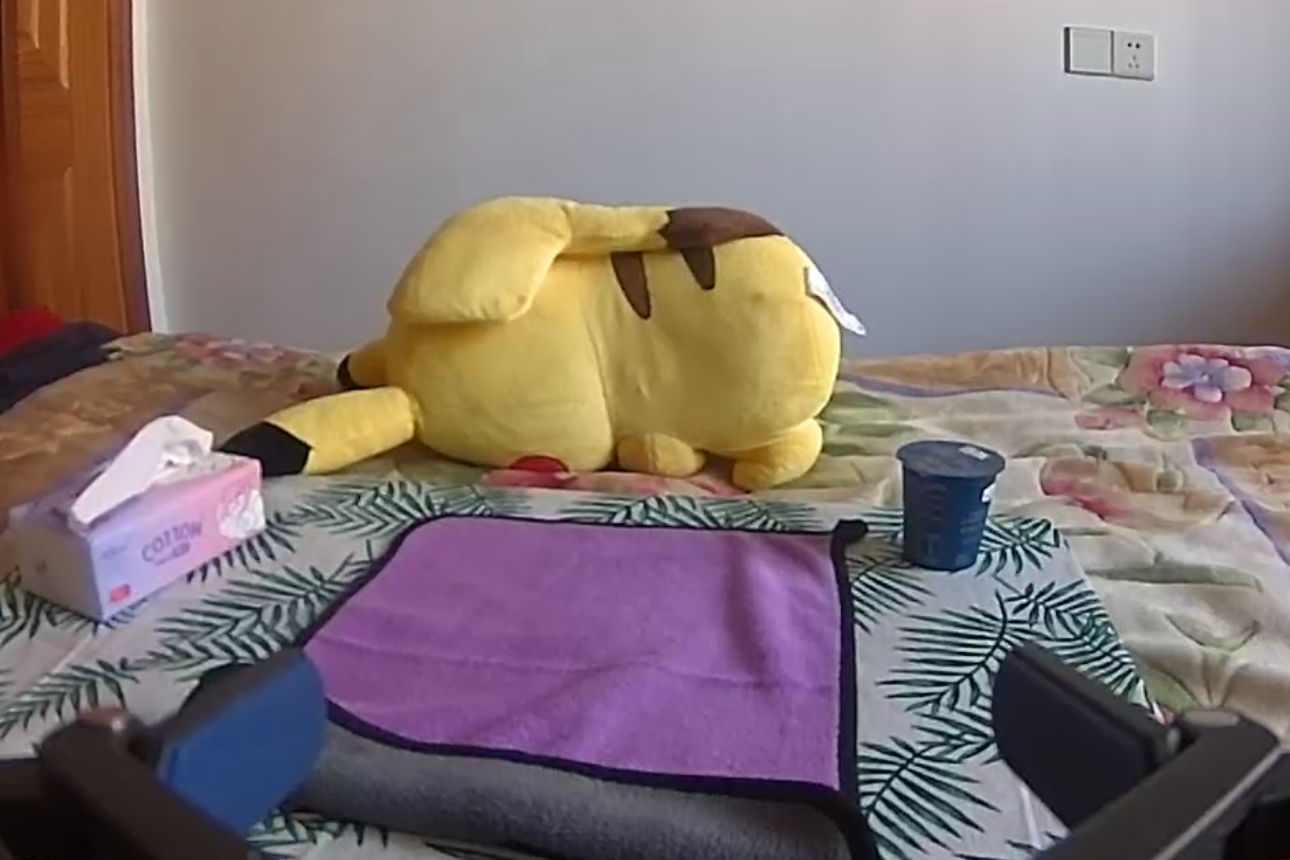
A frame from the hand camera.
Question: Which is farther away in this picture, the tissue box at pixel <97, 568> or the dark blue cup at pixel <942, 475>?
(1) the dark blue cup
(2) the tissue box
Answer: 1

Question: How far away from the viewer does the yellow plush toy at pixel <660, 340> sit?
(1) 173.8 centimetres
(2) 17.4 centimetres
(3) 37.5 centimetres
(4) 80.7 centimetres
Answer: 4

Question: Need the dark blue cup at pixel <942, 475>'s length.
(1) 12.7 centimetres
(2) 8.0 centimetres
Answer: 2

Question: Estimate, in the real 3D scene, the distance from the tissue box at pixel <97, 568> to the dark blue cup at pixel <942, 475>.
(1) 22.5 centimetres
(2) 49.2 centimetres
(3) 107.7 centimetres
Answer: 2

